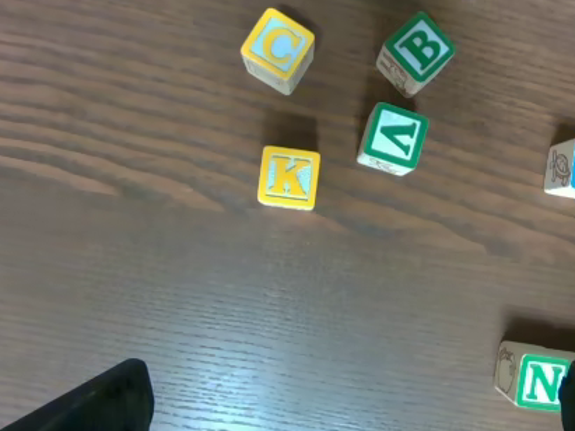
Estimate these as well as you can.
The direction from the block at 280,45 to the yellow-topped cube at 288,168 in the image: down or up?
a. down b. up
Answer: a
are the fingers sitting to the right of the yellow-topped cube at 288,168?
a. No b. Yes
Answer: b
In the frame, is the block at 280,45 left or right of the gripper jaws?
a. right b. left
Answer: b
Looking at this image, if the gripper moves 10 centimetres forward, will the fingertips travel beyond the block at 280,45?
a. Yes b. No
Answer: b
